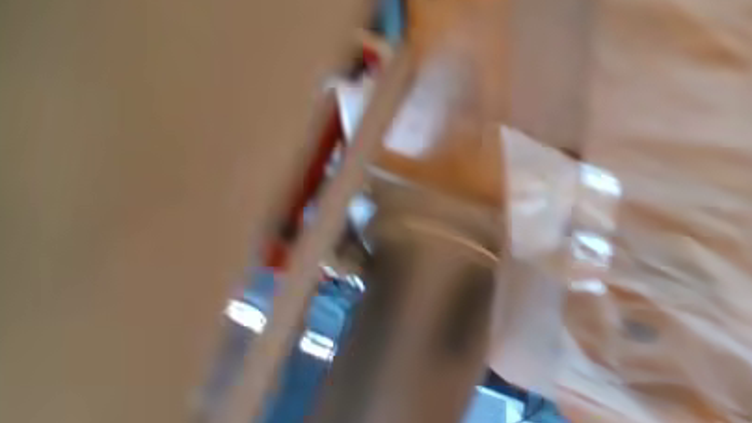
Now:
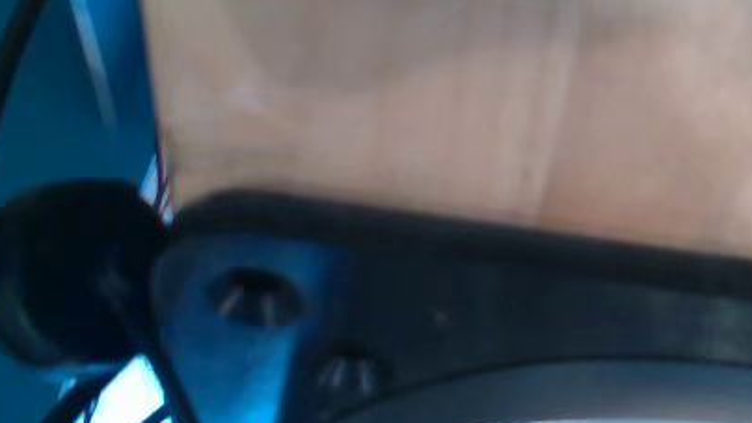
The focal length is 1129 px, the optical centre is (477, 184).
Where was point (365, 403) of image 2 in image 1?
on the gripper
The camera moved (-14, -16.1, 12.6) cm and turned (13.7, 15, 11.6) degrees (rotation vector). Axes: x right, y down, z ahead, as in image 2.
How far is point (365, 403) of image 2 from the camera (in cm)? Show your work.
In image 1: it moves with the camera, so can't triangulate
Depth by eye: about 14.1 cm
